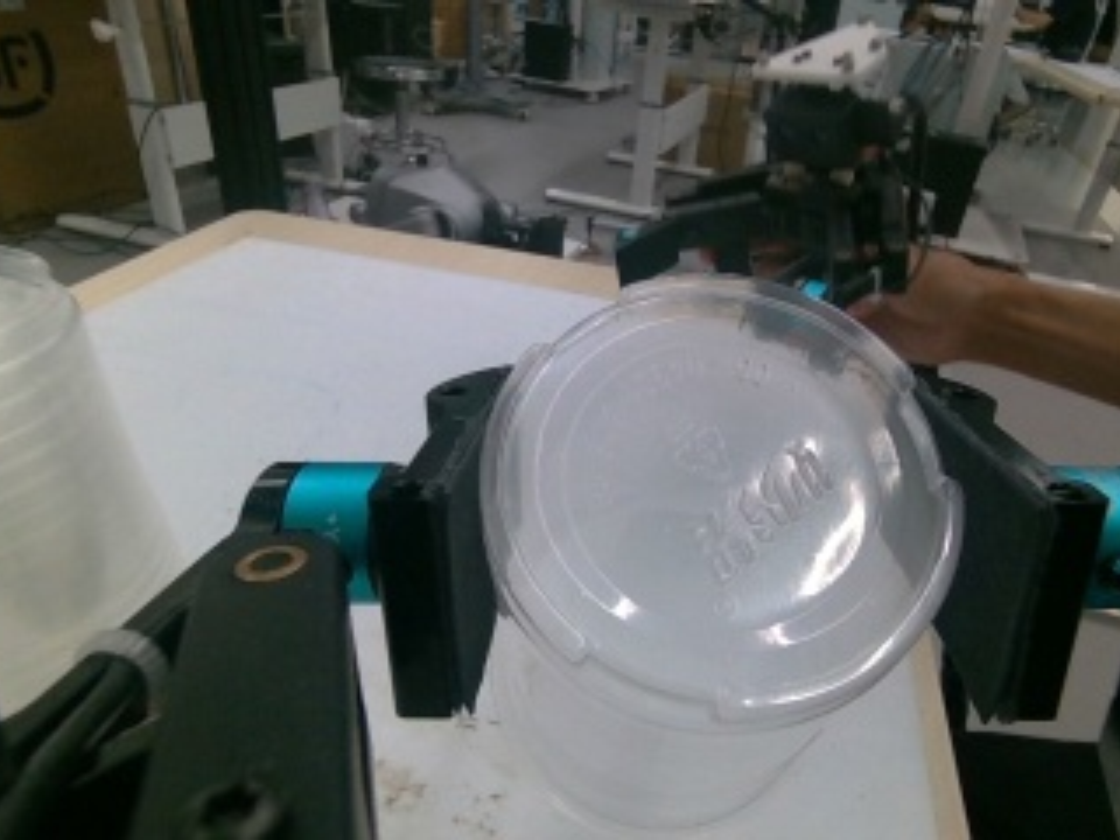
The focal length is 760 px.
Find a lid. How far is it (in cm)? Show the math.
Location: (722, 498)
Endpoints: (484, 500), (957, 500)
Size in pixels = 957 − 484 = 473 px
Physical size ≈ 5.6 cm
Depth = focal length × physical size ÷ size in pixels = 760 × 5.6 ÷ 473 = 9.0 cm
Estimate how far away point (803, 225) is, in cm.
35.4
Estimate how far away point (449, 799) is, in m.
0.24
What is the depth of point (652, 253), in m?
0.35
